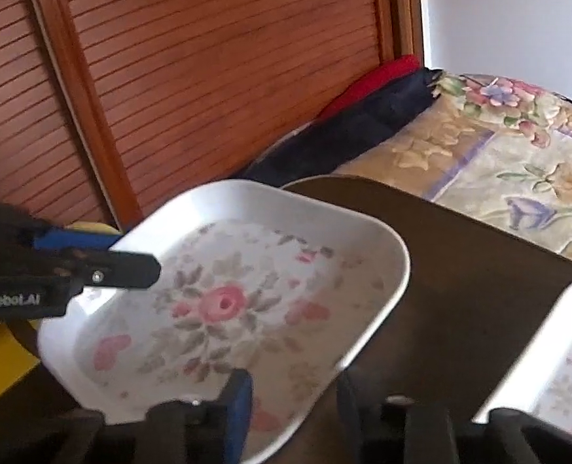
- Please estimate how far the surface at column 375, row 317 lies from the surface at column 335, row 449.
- My estimate is 55 millimeters.
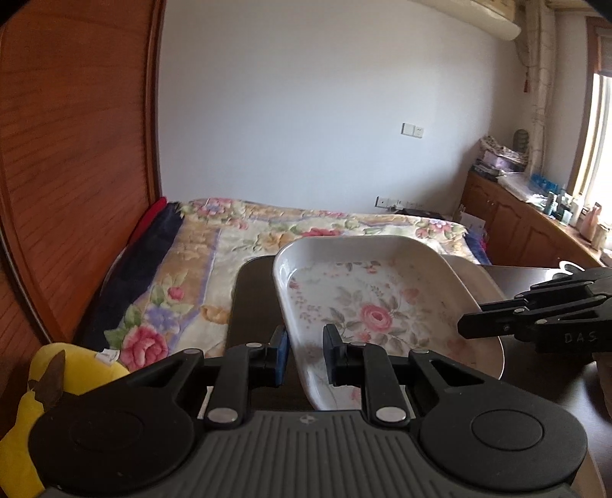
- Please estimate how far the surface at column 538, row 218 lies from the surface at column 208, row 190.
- My estimate is 2190 millimeters.
